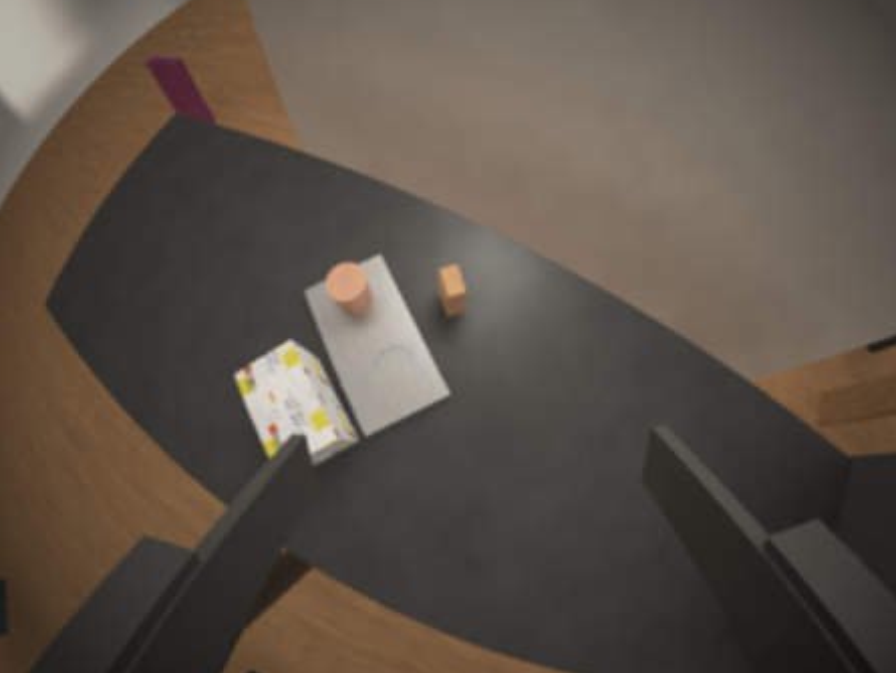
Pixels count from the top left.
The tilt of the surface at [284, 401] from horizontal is 0 deg.
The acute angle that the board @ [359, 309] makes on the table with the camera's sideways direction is 63 deg.
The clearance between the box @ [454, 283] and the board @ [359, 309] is 42 millimetres.
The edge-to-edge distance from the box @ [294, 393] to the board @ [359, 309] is 11 millimetres.
